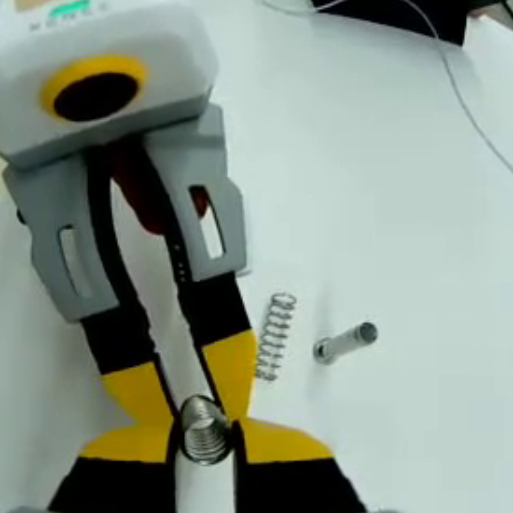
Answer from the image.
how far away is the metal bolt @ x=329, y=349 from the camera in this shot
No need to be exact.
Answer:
21 cm
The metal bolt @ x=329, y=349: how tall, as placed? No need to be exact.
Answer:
6 cm
